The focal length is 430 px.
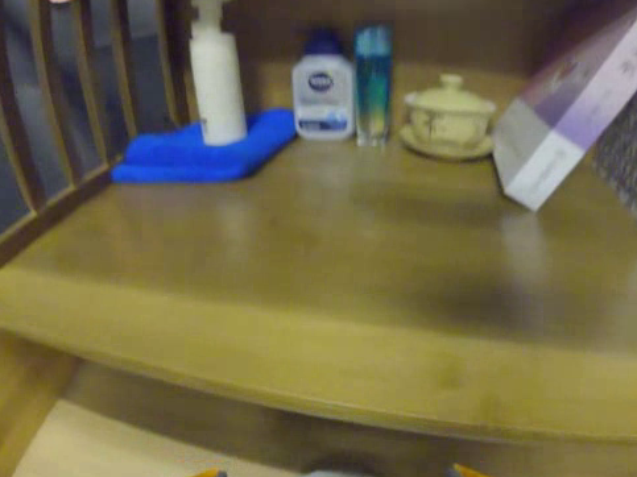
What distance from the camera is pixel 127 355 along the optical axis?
0.171 meters

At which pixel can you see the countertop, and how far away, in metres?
(398, 305), 0.193 metres

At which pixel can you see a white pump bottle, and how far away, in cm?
[216, 67], 35.9 cm

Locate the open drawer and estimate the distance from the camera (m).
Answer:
(16, 449), 0.216 m

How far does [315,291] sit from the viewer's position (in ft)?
0.677

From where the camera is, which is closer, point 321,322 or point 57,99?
point 321,322

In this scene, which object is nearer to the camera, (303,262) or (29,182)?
(303,262)

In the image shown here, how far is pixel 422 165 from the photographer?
1.172ft

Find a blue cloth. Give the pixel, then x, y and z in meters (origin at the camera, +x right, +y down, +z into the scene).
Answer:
[201,153], at (-0.100, -0.086, 0.350)

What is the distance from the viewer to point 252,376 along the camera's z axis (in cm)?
15.9

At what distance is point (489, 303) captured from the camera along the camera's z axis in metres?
0.190

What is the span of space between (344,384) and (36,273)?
0.743ft

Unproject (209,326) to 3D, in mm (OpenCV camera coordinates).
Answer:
(-51, 45, 187)

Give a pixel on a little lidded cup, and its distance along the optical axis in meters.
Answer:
[449,113], 0.329 meters

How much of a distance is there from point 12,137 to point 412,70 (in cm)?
36.0

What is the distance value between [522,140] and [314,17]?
249 millimetres

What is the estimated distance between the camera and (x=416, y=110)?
34.8 cm

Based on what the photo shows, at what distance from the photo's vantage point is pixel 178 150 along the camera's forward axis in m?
0.357

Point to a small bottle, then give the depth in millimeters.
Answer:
(323, 91), 390 millimeters

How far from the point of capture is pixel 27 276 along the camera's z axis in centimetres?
24.1

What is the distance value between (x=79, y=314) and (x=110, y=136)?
0.799 feet

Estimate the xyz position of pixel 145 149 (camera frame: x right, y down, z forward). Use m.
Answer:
(-0.158, -0.099, 0.362)

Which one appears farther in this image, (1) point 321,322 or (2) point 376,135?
(2) point 376,135
